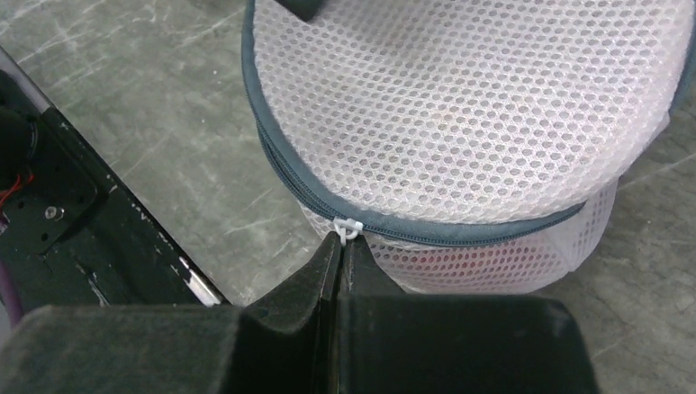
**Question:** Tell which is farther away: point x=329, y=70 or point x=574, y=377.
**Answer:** point x=329, y=70

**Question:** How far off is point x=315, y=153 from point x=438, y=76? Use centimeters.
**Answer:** 5.2

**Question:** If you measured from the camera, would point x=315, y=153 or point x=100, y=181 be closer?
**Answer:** point x=315, y=153

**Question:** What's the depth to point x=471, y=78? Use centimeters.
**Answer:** 13.5

